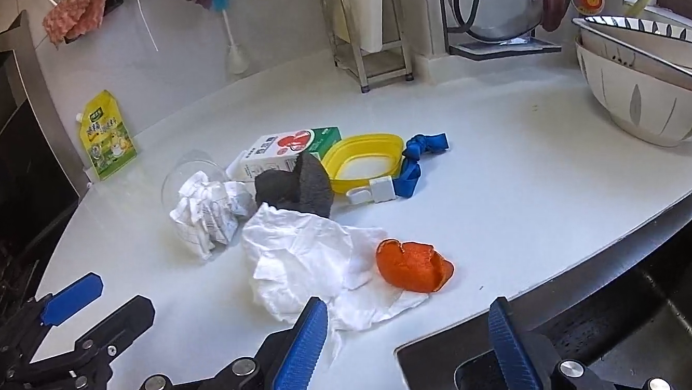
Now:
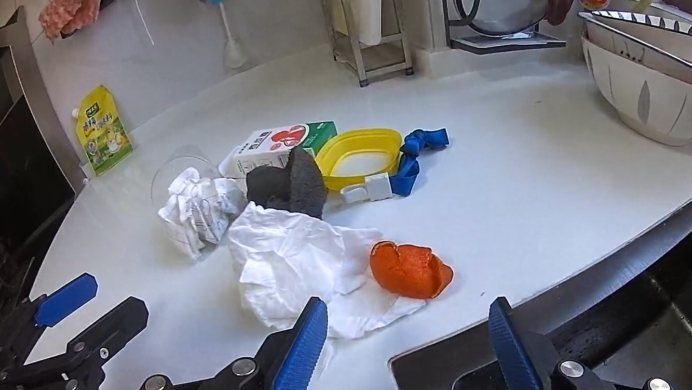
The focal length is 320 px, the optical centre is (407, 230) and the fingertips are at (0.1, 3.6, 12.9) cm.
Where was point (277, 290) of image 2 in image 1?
[289, 286]
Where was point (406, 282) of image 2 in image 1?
[410, 277]
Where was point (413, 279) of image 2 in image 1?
[416, 274]
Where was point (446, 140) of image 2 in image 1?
[445, 145]
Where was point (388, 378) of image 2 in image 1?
[395, 367]
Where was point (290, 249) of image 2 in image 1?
[301, 248]
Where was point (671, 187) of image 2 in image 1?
[663, 187]
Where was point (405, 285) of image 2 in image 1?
[409, 280]
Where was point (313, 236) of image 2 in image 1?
[323, 235]
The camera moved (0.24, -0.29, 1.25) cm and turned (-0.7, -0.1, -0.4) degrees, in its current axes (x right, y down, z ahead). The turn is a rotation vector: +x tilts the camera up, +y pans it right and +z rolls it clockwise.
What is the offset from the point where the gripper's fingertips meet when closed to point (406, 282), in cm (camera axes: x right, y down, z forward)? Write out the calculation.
Same point in image 1: (410, 277)
Lens distortion: small
Corrected for the turn = (410, 277) rotated by (0.7, 0.1, 0.4) degrees = (410, 273)
Shift in y = 273 - 282 = -9 px, too small to triangulate
Estimated depth ≈ 16.3 cm
Right of the camera = (x - centre x) × depth / focal length = (406 - 407) × 16.3 / 320 = -0.1 cm
Down from the camera = (y - centre y) × depth / focal length = (282 - 230) × 16.3 / 320 = 2.6 cm
Offset = (right, down, depth) - fingertips = (-0.1, 2.6, 16.3) - (0.1, 3.6, 12.9) = (-0.2, -1.0, 3.4) cm
Is that point where the fingertips would close? no
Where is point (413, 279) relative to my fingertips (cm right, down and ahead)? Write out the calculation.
Same point in image 1: (416, 274)
Lens distortion: small
Corrected for the turn = (416, 274) rotated by (0.7, 0.1, 0.4) degrees = (416, 270)
Shift in y = 270 - 279 = -9 px, too small to triangulate
Estimated depth ≈ 16.2 cm
Right of the camera = (x - centre x) × depth / focal length = (413 - 407) × 16.2 / 320 = 0.3 cm
Down from the camera = (y - centre y) × depth / focal length = (279 - 230) × 16.2 / 320 = 2.5 cm
Offset = (right, down, depth) - fingertips = (0.3, 2.5, 16.2) - (0.1, 3.6, 12.9) = (0.2, -1.1, 3.3) cm
Is that point where the fingertips would close? no
